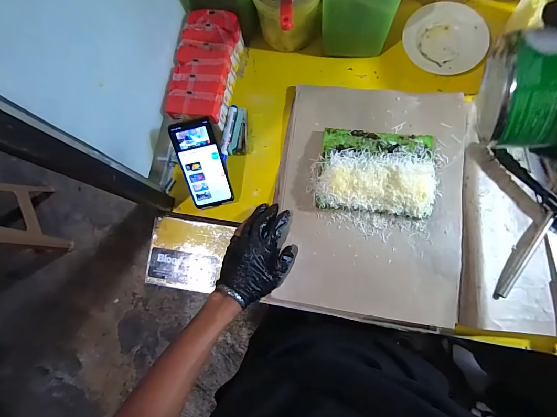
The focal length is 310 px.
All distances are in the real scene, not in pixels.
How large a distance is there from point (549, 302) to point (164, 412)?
1.889ft

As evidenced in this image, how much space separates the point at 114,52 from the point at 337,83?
388 millimetres

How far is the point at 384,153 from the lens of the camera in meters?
0.531

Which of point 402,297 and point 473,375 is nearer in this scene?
point 402,297

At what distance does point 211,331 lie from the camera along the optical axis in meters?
0.475

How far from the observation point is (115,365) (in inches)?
63.02

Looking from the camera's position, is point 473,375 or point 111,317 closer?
point 473,375

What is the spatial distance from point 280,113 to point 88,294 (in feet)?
4.853

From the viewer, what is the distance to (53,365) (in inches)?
57.34

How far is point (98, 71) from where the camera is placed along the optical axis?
0.392 m

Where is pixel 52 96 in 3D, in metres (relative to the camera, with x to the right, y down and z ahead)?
(-0.237, -0.117, 0.327)

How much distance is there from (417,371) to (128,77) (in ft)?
1.965

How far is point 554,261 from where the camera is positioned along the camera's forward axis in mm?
490

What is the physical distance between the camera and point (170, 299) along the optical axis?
1.570m

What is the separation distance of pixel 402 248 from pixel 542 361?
1.602 meters

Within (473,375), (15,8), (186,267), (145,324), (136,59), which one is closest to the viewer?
(15,8)

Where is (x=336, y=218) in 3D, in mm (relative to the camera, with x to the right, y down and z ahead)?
(99, 17, 535)

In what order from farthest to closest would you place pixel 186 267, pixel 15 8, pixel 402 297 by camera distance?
pixel 186 267
pixel 402 297
pixel 15 8

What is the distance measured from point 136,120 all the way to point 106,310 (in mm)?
1435

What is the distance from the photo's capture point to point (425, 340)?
1324mm

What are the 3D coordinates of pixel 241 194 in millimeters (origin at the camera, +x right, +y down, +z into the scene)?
(-69, -26, 580)

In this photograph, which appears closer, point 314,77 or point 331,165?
point 331,165

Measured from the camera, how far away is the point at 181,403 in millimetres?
413
